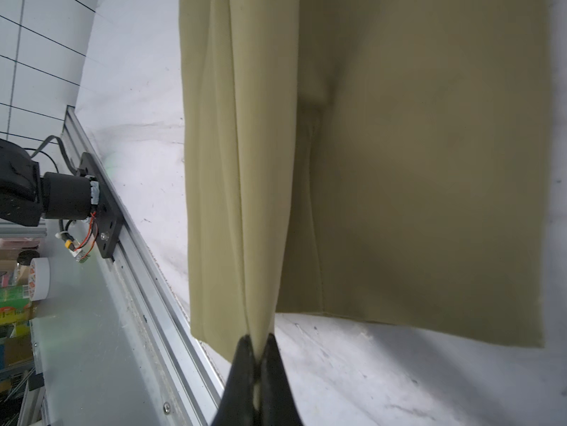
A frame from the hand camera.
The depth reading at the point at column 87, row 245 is 34.7 centimeters.
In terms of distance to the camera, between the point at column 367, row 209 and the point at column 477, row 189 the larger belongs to the point at column 367, row 209.
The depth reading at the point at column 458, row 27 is 10.2 centimeters.
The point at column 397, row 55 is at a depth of 11.0 centimeters.
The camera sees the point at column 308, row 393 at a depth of 14.7 centimeters.
